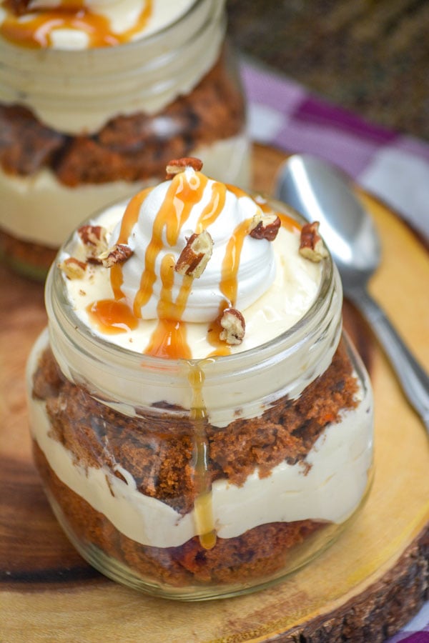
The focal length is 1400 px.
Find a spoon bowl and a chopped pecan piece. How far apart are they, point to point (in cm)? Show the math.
Spoon bowl: pixel (333, 214), depth ~ 47.5 cm
Chopped pecan piece: pixel (195, 255), depth ~ 32.7 cm
Gap across the image ~ 4.9 cm
Depth gap = 47.5 - 32.7 = 14.8 cm
Straight-line distance = sqrt(gap across the image**2 + depth gap**2) = sqrt(4.9**2 + 14.8**2) = 15.6 cm
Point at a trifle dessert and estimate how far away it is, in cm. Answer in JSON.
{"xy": [199, 389], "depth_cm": 32.6}
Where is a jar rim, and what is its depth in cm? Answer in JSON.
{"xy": [176, 363], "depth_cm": 32.3}
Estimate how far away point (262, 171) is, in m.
0.52
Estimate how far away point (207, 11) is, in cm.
45.5
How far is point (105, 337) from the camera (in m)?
0.34
